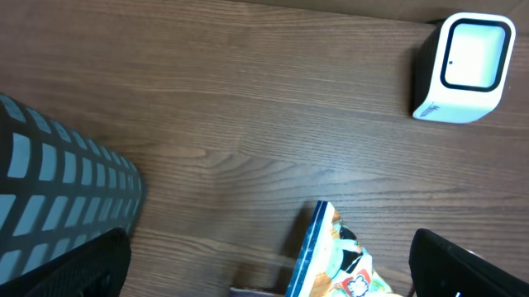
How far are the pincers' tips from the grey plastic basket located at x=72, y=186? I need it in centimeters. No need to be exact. 19 cm
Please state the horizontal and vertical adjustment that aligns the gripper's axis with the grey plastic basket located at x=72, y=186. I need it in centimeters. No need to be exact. 15 cm to the left; 4 cm down
